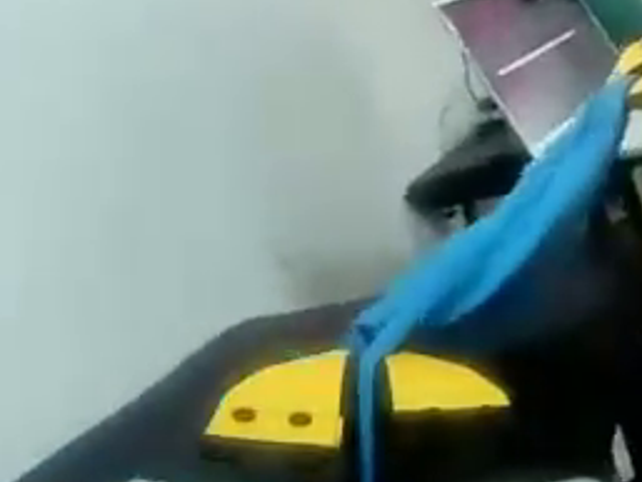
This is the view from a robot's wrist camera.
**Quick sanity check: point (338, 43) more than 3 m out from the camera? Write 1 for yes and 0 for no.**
0

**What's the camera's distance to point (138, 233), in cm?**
approx. 88.7 cm

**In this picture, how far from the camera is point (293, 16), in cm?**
approx. 129.5 cm

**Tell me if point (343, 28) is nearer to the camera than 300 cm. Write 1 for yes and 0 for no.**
1

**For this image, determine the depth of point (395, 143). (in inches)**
approx. 59.9 in

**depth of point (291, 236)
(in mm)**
approx. 1154 mm

